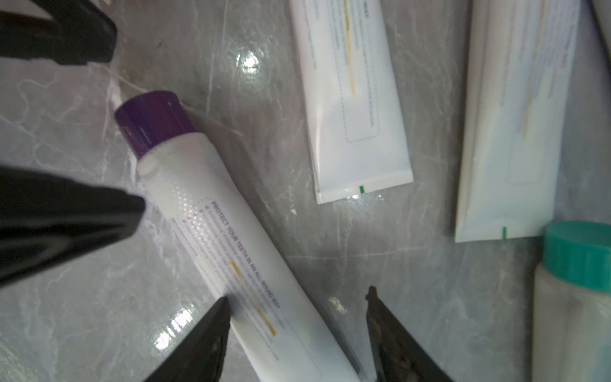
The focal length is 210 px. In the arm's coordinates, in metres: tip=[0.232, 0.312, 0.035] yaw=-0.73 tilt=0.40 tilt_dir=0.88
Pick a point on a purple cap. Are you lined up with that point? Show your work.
Purple cap: at (156, 123)
Spot straight below the gripper: (300, 297)
Error right in the picture ~ -0.062 m
Error up in the picture ~ 0.076 m
Picture right, in the arm's axes = (cos(yaw), sin(yaw)) = (cos(-0.73), sin(-0.73)) = (0.745, -0.667)
Picture up, in the arm's axes = (-sin(yaw), cos(yaw)) = (0.667, 0.745)
Move = error right * picture right + error up * picture up = -0.062 * (0.745, -0.667) + 0.076 * (0.667, 0.745) = (0.005, 0.098) m
New position = tip + move = (0.232, 0.312) + (0.005, 0.098) = (0.237, 0.410) m
Length of the move = sqrt(0.005**2 + 0.098**2) = 0.098 m
Lined up (within 0.02 m)? 0.098 >= 0.02, so no
